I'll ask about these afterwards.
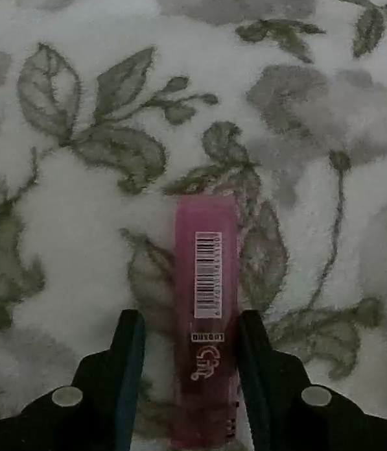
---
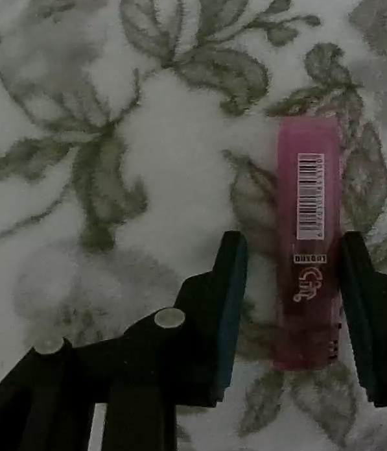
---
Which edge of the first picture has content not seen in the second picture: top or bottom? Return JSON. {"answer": "top"}
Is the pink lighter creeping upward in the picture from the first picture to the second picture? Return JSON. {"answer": "yes"}
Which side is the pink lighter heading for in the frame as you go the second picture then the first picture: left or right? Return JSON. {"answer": "left"}
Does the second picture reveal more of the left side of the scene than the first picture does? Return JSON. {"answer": "yes"}
